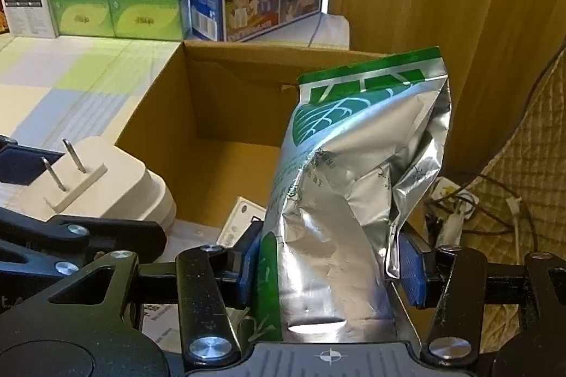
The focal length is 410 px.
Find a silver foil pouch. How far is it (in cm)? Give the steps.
Position in the image: (368, 127)
Endpoints: (275, 174), (413, 208)
Apparent size = √((413 - 275)² + (208 - 174)²) = 142 px
Actual size ≈ 4.6 cm
Depth = focal length · actual size / apparent size = 410 · 4.6 / 142 = 13.3 cm
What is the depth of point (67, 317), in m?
0.056
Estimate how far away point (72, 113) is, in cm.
47.8
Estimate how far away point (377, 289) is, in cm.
10.5
